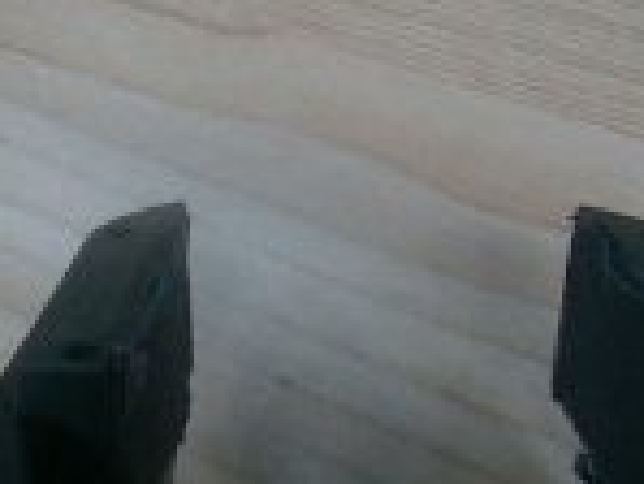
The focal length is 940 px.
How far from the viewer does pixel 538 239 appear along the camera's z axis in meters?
0.13

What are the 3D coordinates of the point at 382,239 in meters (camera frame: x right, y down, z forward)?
(0.008, 0.000, 0.133)

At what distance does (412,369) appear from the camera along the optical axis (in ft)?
0.41

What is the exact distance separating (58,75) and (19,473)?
94mm

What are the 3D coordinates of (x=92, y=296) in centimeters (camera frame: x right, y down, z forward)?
(-2.0, 0.5, 8.0)

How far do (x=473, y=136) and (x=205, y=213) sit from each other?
4.1 cm

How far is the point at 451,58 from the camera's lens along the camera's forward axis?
0.15 metres

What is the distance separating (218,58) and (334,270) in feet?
0.14

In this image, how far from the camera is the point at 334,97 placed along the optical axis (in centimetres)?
14.4

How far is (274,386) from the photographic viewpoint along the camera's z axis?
0.12 meters

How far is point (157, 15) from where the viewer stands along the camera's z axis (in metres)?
0.15

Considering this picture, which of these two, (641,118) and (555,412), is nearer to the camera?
(555,412)

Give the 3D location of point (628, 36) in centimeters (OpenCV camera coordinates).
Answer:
(4.8, -3.2, 15.0)

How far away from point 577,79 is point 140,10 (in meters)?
0.07

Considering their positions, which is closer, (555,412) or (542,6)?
(555,412)

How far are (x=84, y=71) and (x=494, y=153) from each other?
0.211ft

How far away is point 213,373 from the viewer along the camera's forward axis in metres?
0.12

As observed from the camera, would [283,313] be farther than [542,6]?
No

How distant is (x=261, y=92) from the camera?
14.4 cm

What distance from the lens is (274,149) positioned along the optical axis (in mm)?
139

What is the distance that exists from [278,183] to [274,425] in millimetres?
36
